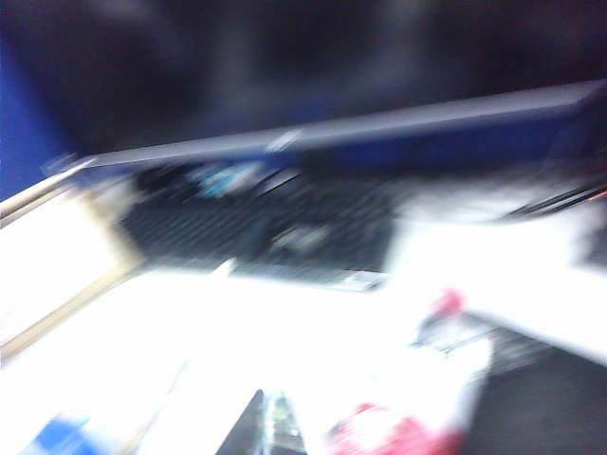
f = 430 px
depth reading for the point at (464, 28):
381 mm
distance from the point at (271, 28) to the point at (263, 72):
44 mm
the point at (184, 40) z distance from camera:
441 mm
